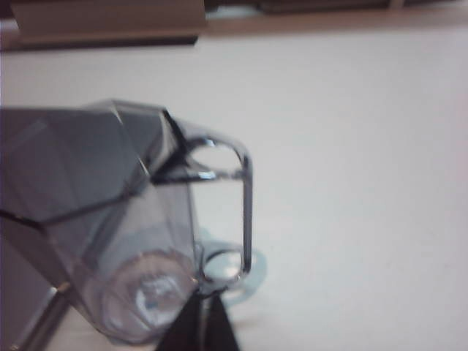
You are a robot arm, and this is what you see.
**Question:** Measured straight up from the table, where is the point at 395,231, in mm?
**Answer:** It's 0 mm up.

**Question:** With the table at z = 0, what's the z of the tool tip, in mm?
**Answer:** I'd estimate 90 mm.

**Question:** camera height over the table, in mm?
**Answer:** It's 179 mm up.

